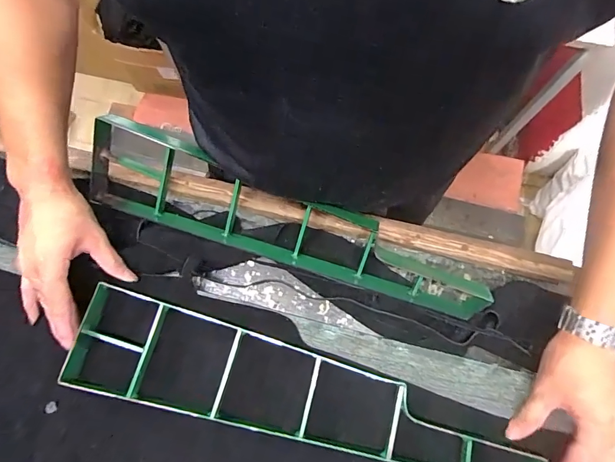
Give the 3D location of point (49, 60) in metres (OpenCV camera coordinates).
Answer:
(-0.255, -0.169, 0.389)

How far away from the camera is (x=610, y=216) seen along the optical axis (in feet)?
1.175

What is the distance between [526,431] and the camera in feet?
1.315

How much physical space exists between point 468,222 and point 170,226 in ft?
4.225

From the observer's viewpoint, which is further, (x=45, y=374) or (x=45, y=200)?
(x=45, y=374)

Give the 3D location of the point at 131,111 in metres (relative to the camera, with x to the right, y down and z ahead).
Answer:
(-0.721, -0.491, 1.616)

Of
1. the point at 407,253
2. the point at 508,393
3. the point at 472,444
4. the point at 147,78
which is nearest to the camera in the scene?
the point at 472,444

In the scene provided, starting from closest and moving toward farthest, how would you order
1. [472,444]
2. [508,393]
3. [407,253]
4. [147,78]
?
[472,444] < [508,393] < [407,253] < [147,78]

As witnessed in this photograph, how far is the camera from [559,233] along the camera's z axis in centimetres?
137.1

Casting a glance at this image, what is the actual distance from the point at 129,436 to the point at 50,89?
370 millimetres

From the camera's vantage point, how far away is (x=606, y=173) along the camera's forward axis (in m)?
0.361

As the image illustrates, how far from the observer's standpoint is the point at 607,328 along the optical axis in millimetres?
357

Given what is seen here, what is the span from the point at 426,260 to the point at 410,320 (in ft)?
0.265

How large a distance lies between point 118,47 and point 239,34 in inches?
53.36

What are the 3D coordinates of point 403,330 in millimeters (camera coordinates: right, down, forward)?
(109, 113, 458)

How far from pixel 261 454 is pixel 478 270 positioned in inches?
12.75

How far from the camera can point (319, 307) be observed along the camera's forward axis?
0.484 metres

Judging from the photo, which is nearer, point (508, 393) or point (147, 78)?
point (508, 393)

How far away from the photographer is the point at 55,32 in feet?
1.272

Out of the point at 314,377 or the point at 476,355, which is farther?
the point at 476,355

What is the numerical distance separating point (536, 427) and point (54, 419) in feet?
1.638

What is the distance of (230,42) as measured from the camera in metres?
0.275

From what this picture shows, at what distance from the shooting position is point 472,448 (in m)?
0.390
